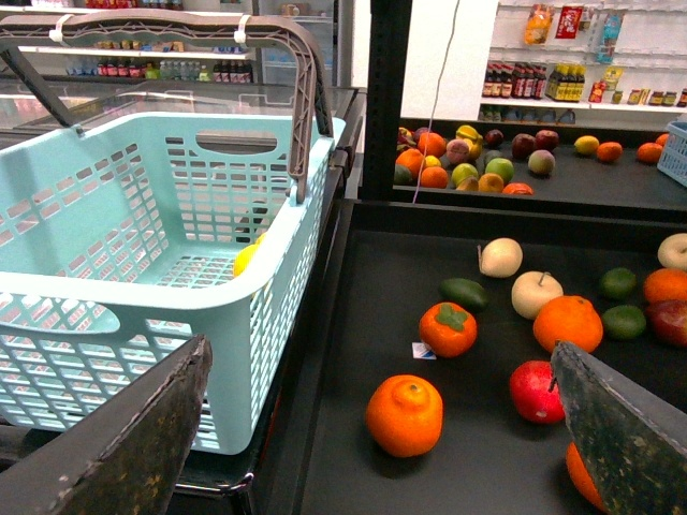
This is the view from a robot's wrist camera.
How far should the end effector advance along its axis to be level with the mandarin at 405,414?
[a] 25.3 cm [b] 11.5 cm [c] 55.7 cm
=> a
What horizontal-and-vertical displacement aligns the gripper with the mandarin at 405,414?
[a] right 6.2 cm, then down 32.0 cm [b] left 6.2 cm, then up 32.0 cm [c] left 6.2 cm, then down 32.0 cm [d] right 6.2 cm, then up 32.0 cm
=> a
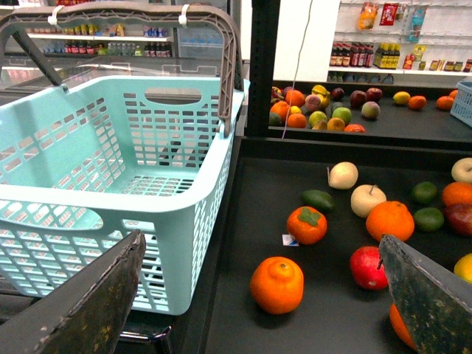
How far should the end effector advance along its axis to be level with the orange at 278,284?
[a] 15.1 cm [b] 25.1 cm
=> b
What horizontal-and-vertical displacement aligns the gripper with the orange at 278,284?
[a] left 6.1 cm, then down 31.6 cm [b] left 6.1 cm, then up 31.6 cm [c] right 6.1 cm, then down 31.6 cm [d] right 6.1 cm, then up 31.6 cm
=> c
